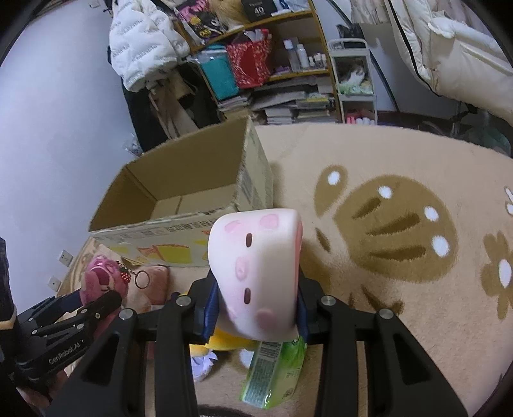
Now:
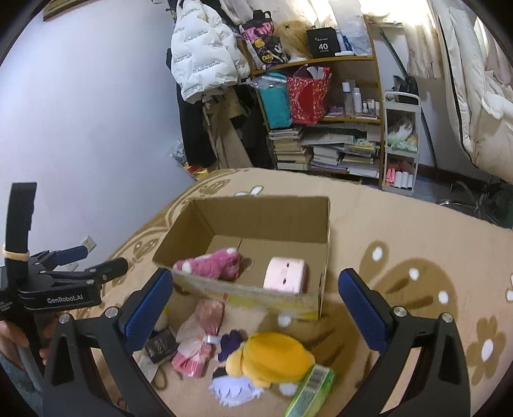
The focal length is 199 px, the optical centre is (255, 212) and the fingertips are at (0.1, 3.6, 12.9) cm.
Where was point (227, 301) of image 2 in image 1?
[168, 261]
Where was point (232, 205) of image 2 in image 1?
[159, 159]
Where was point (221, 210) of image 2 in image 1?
[151, 168]
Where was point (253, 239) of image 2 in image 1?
[192, 193]
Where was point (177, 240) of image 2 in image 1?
[113, 206]
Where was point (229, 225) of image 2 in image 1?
[164, 183]
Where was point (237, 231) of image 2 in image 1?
[175, 190]
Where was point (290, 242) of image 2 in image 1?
[228, 185]
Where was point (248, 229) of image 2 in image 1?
[183, 183]
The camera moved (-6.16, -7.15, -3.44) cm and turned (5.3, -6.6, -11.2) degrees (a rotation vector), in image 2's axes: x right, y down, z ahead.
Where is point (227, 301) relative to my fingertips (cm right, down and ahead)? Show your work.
Match in image 1: (168, 261)
Lens distortion: too large to triangulate
Depth ≈ 28.3 cm
Right of the camera ≈ -4.3 cm
Down from the camera ≈ 13.7 cm
From the fingertips = (right, down, depth) - fingertips = (-4.3, 13.7, 28.3) - (0.1, 3.6, 12.9) = (-4.4, 10.1, 15.4) cm
Between the fingers? no
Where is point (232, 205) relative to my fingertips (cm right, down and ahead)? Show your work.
Match in image 1: (159, 159)
Lens distortion: too large to triangulate
Depth ≈ 33.5 cm
Right of the camera = (x - centre x) · depth / focal length = (232 - 255) · 33.5 / 199 = -3.9 cm
Down from the camera = (y - centre y) · depth / focal length = (205 - 212) · 33.5 / 199 = -1.2 cm
From the fingertips = (right, down, depth) - fingertips = (-3.9, -1.2, 33.5) - (0.1, 3.6, 12.9) = (-4.0, -4.8, 20.6) cm
Between the fingers? no
